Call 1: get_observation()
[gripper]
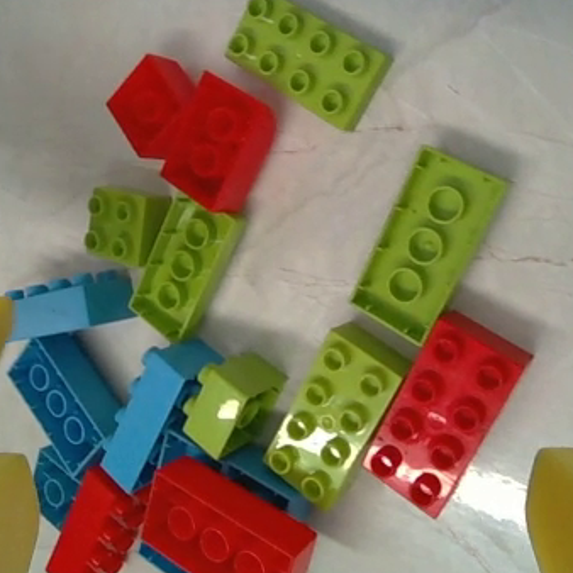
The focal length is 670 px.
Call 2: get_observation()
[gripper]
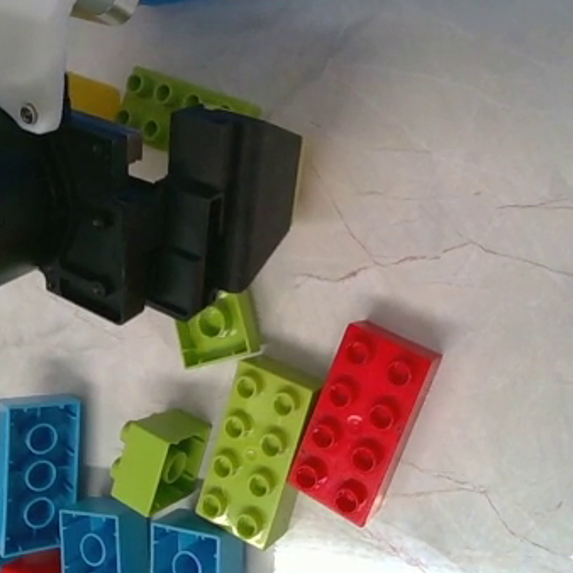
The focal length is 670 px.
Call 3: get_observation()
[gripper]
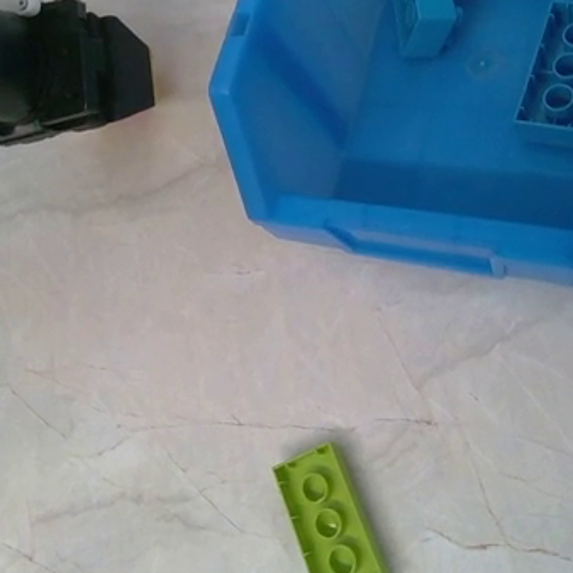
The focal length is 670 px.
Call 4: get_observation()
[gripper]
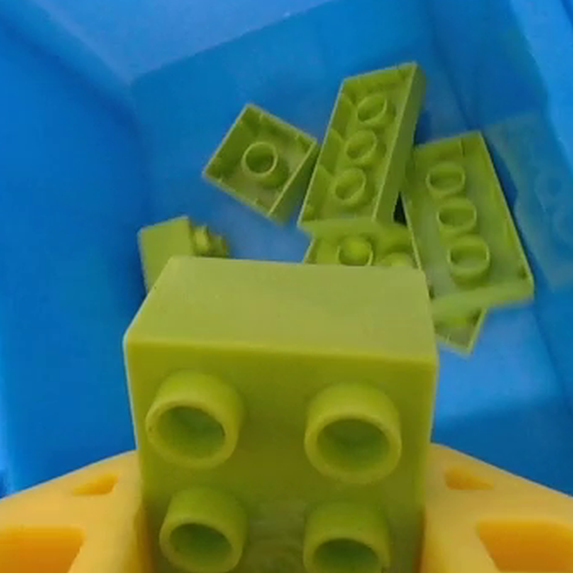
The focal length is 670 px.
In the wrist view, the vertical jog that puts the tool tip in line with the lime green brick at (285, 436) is 23 mm up.
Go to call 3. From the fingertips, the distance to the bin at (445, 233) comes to 189 mm.
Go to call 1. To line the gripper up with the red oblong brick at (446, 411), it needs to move 58 mm to the right.
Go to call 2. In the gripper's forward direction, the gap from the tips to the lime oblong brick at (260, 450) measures 116 mm.
